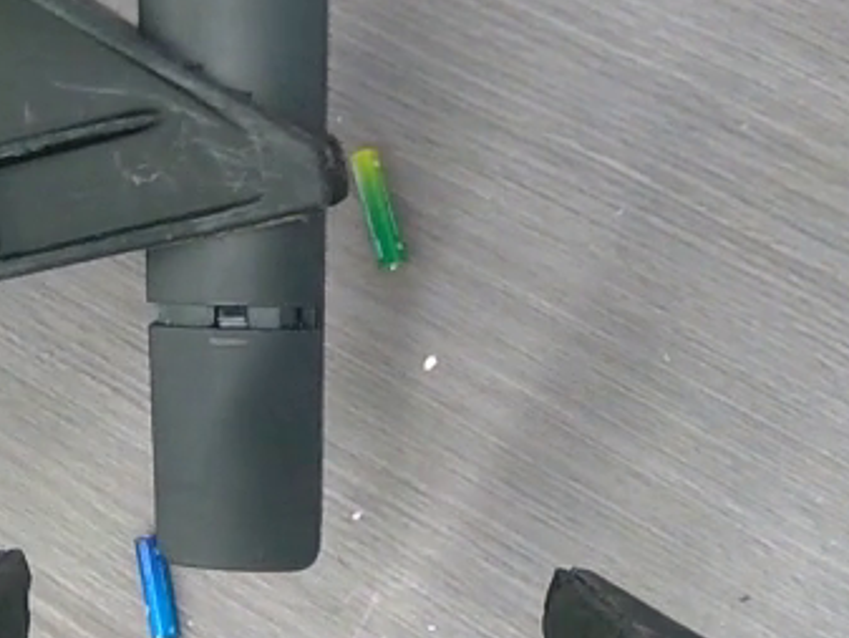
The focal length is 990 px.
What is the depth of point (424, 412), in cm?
36.0
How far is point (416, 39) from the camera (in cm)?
35.4
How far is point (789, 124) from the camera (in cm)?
32.9
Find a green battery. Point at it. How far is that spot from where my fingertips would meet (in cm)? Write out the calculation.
Where the fingertips would meet: pixel (282, 582), depth ≈ 14.9 cm
Green battery: pixel (366, 162), depth ≈ 35.2 cm
Forward = object depth - fingertip depth = 35.2 - 14.9 = 20.3 cm
Right of the fingertips ≈ 2.6 cm
Down from the fingertips ≈ -12.5 cm
Straight-line distance = sqrt(forward^2 + right^2 + down^2) = sqrt(20.3^2 + 2.6^2 + (-12.5)^2) = 24.0 cm
